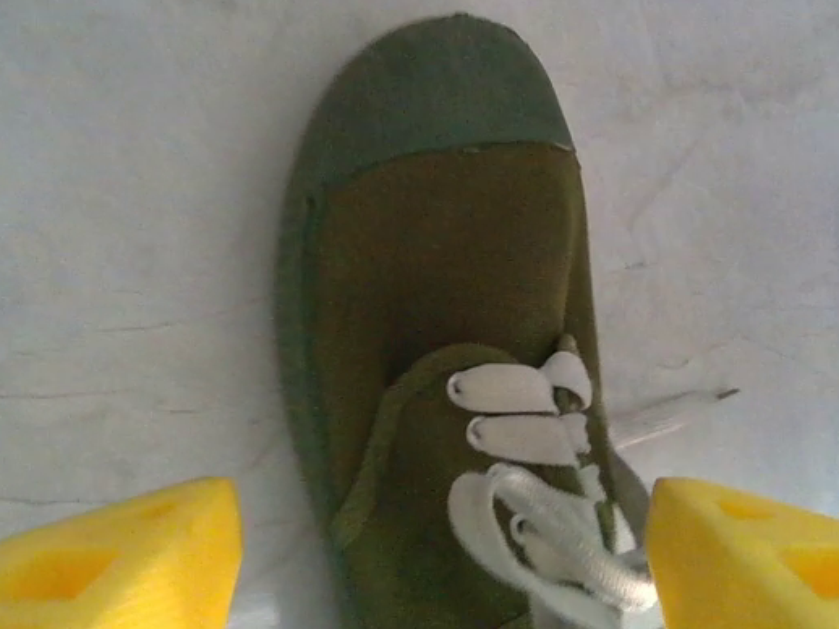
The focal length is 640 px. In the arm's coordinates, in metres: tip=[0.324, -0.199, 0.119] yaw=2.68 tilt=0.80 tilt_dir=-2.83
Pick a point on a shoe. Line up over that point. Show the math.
Shoe: pixel (468, 483)
Going straight down, the gripper lands at: (228, 425)
Offset right in the picture ~ 0.029 m
Offset up in the picture ~ -0.006 m
Picture right, in the arm's axes = (cos(yaw), sin(yaw)) = (cos(2.68), sin(2.68)) = (-0.895, 0.445)
Picture up, in the arm's axes = (-sin(yaw), cos(yaw)) = (-0.445, -0.895)
Move = offset right * picture right + offset up * picture up = 0.029 * (-0.895, 0.445) + (-0.006) * (-0.445, -0.895) = (-0.023, 0.018) m
Target = tip + move = (0.324, -0.199) + (-0.023, 0.018) = (0.301, -0.181) m
Length of the move = sqrt((-0.023)**2 + 0.018**2) = 0.029 m
Lined up to begin with (within 0.02 m)? 0.029 >= 0.02, so no
